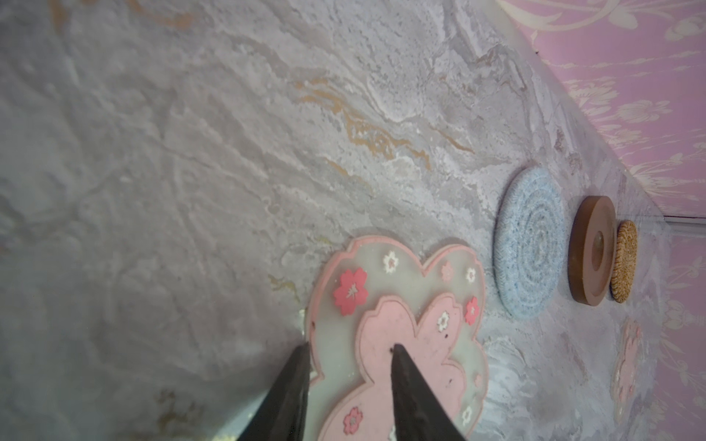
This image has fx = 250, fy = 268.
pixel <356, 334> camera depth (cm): 11.1
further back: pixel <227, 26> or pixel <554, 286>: pixel <554, 286>
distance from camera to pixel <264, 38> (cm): 8.4
